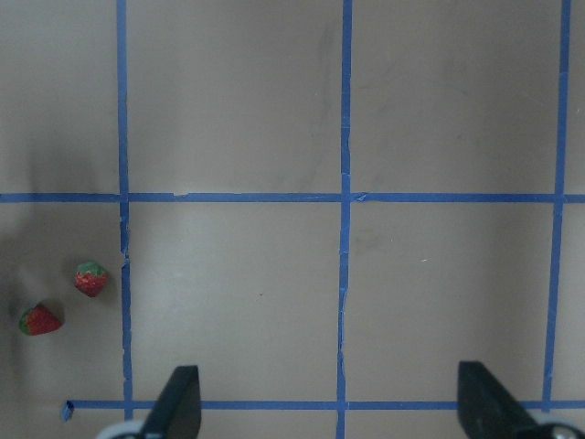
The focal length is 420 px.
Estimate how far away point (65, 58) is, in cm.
45.3
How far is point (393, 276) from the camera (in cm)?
47.2
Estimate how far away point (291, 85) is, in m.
0.456
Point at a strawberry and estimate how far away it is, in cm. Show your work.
Location: (37, 322)
Edge pixels: (26, 312), (47, 332)
Span in the image = √((47 - 26)² + (332 - 312)²) = 29 px
Actual span ≈ 3.1 cm
Depth = focal length × actual span / span in the image = 420 × 3.1 / 29 = 44.9 cm
